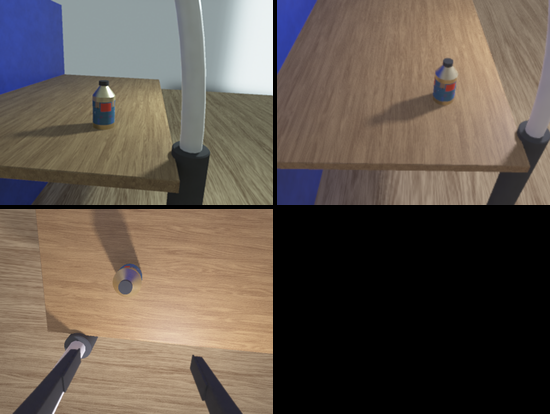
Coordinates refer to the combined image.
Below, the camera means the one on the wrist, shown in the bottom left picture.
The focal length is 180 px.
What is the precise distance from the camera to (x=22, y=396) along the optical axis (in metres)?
1.726

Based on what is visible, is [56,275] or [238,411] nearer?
[238,411]

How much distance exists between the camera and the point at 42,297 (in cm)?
136.0

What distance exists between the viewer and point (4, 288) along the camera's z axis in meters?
1.349

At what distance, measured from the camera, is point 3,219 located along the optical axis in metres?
1.178

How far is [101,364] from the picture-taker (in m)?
1.557

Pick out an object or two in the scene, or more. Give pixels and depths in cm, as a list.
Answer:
- bottle (128, 280): 39.4 cm

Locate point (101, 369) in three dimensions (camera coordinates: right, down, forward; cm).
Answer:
(-30.0, 49.5, 157.4)

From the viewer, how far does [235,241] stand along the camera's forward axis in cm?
48.2

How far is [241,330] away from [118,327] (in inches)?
15.11

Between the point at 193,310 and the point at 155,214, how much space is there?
0.286 metres

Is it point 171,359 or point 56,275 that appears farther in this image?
point 171,359

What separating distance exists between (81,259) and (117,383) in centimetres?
135.4

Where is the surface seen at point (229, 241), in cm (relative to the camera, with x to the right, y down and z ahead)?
(24.5, -18.4, 48.2)

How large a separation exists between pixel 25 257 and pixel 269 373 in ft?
6.790

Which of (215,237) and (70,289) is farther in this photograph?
(70,289)

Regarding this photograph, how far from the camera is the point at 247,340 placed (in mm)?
584

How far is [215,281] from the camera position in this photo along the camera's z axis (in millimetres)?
521
